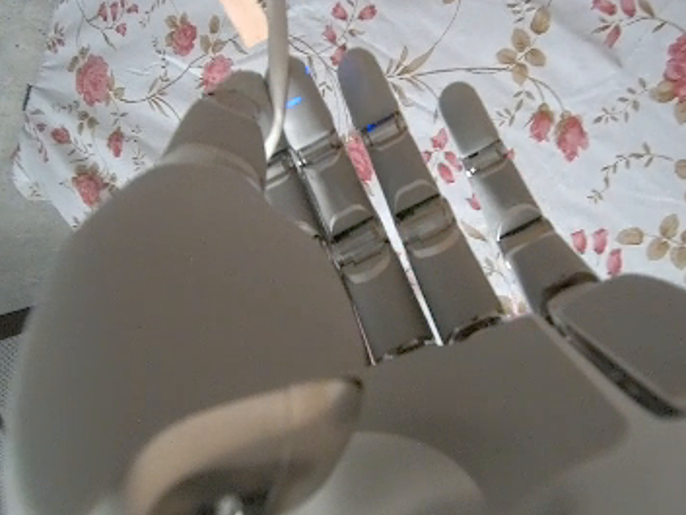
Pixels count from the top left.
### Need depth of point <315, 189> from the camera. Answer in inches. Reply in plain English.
Measured from the camera, point <315, 189> is 5.4 in away.

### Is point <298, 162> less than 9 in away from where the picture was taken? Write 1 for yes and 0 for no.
1

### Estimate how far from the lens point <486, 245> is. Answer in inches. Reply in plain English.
Point <486, 245> appears at a camera distance of 18.6 in.

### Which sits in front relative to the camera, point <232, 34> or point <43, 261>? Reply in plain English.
The nearer to the camera, of point <232, 34> and point <43, 261>, is point <232, 34>.

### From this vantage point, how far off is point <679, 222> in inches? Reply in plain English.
The depth of point <679, 222> is 15.5 in.

